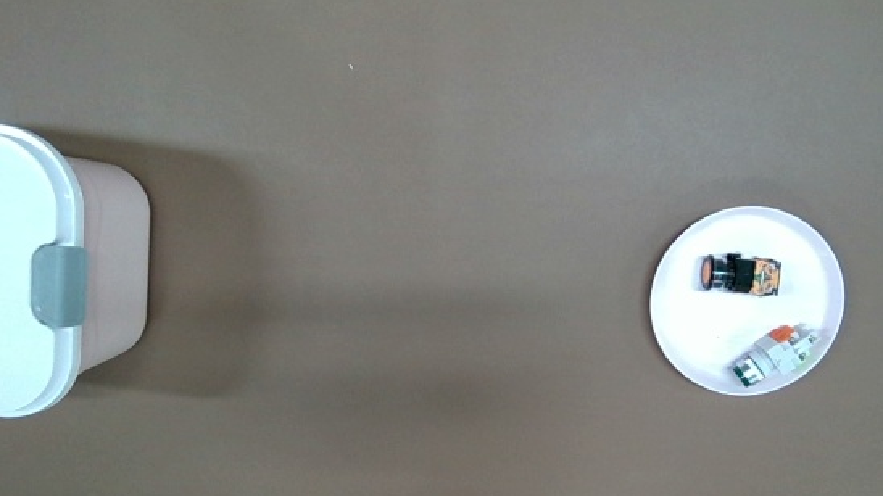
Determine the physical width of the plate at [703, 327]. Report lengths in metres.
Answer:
0.187 metres
